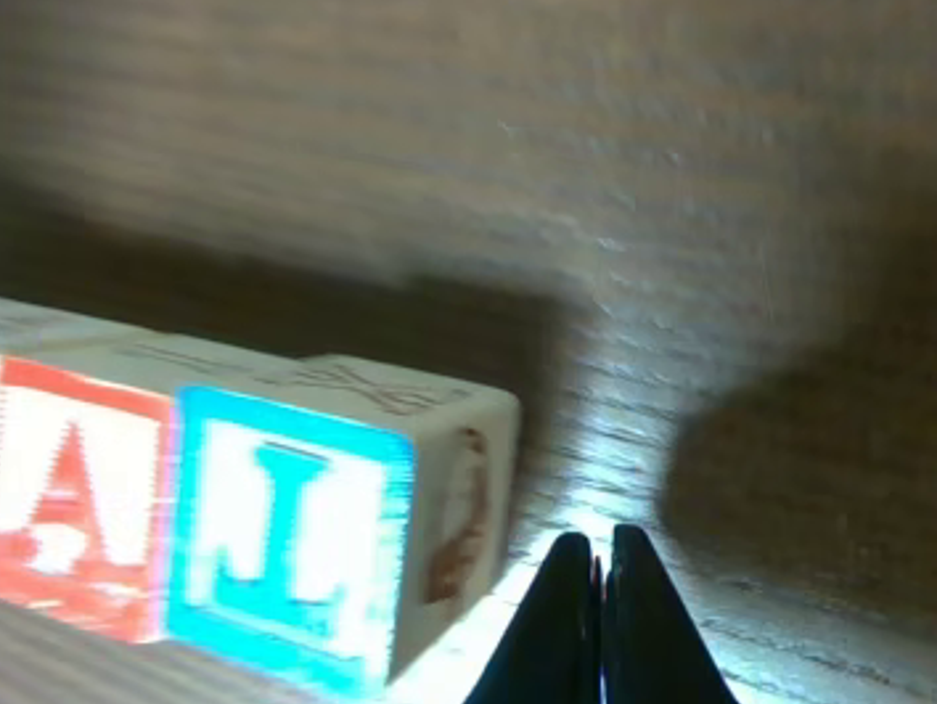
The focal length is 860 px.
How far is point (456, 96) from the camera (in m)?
0.118
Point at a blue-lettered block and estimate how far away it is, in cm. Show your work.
Location: (295, 475)
Opposite edges: (270, 670), (300, 409)
Span in the image = sqrt((300 - 270)**2 + (670 - 409)**2) = 263 px
Physical span ~ 2.9 cm
Depth = focal length * physical span / span in the image = 860 * 2.9 / 263 = 9.5 cm
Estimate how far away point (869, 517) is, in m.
0.104
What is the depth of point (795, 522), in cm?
10.6
